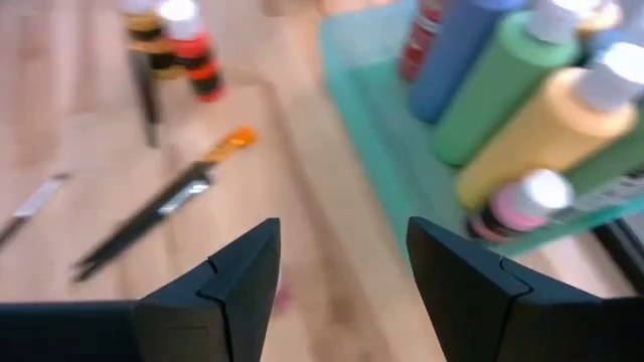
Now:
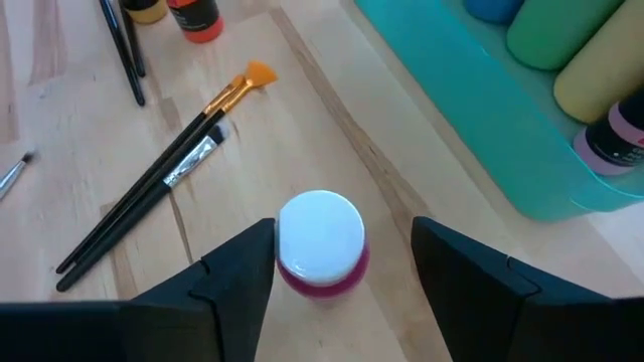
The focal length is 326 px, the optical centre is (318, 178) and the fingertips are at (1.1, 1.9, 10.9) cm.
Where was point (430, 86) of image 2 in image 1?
[367, 166]
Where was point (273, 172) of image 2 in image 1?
[242, 215]
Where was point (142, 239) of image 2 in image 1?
[139, 251]
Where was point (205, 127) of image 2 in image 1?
[198, 172]
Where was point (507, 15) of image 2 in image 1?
[434, 116]
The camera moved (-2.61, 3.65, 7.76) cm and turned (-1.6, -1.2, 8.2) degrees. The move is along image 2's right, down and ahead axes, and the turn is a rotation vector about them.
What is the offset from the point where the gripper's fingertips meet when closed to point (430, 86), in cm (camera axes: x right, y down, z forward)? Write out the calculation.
Same point in image 1: (367, 166)
Lens distortion: small
Without the rotation = (367, 166) rotated by (1.6, 1.2, -8.2) degrees = (371, 149)
Parallax in y = 149 − 86 = 63 px
Pixels from centre = 149 − 178 = -29 px
Depth = (focal length × move down − pixels from centre × move ahead) / parallax = (326 × 3.65 − (-29) × 7.76) / 63 = (1189.9 − (-225.04)) / 63 = 1414.94 / 63 = 22.5 cm
Right of the camera = (x − centre x) × depth / focal length = (430 − 318) × 22.5 / 326 = 7.7 cm
Down from the camera = (y − centre y) × depth / focal length = (86 − 178) × 22.5 / 326 = -6.3 cm
From the fingertips = (right, down, depth) − fingertips = (7.7, -6.3, 22.5) − (1.1, 1.9, 10.9) = (6.6, -8.2, 11.6) cm
Would closing now pinch that exact spot? no
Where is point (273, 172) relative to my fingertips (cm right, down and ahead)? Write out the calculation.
Same point in image 1: (242, 215)
Lens distortion: small
Without the rotation = (242, 215) rotated by (1.6, 1.2, -8.2) degrees = (255, 216)
Parallax in y = 216 − 172 = 44 px
Pixels from centre = 216 − 178 = 38 px
Depth = (focal length × move down − pixels from centre × move ahead) / parallax = (326 × 3.65 − 38 × 7.76) / 44 = (1189.9 − 294.88) / 44 = 895.02 / 44 = 20.3 cm
Right of the camera = (x − centre x) × depth / focal length = (273 − 318) × 20.3 / 326 = -2.8 cm
Down from the camera = (y − centre y) × depth / focal length = (172 − 178) × 20.3 / 326 = -0.4 cm
From the fingertips = (right, down, depth) − fingertips = (-2.8, -0.4, 20.3) − (1.1, 1.9, 10.9) = (-3.9, -2.3, 9.4) cm
Would closing now pinch that exact spot? no
